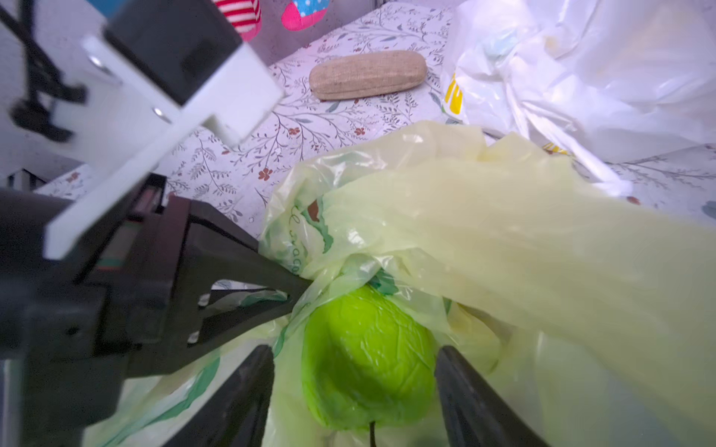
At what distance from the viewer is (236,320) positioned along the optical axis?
133mm

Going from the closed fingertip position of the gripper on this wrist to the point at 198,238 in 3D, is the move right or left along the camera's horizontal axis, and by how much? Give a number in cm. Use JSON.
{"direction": "left", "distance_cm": 6.8}

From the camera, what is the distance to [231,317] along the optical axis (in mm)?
133

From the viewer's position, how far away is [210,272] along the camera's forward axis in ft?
0.364

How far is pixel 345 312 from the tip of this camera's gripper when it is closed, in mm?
40

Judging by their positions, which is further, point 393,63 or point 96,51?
point 393,63

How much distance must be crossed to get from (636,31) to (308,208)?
0.914 feet

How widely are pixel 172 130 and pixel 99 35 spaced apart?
2.8 cm

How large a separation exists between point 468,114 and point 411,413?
0.258 meters

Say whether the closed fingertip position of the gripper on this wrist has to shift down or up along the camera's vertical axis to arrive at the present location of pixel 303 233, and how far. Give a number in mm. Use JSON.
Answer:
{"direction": "up", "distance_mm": 43}

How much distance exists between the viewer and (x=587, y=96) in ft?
0.605

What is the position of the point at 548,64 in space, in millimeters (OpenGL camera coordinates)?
(144, 107, -186)

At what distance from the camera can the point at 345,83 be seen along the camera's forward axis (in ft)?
1.100

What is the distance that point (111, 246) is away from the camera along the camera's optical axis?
0.089 metres

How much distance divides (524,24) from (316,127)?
0.766 ft

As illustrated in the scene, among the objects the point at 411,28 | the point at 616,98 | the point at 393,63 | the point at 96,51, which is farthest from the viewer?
the point at 411,28

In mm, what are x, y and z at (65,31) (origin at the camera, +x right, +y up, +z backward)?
(-392, 236, -338)

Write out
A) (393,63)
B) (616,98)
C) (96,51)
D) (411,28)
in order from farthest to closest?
(411,28), (393,63), (616,98), (96,51)

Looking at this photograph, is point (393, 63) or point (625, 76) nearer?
point (625, 76)

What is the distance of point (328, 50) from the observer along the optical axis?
45.5 centimetres

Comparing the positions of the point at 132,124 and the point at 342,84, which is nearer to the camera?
the point at 132,124

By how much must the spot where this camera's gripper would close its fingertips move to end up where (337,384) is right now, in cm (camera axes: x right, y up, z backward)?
(-0.9, -2.3, -2.5)

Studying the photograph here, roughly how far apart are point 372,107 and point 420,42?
0.181 m

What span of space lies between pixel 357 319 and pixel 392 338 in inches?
0.78

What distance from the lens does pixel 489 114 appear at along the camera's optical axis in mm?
248

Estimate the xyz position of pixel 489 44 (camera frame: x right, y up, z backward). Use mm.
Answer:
(115, 139, -214)

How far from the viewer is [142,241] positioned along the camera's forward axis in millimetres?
96
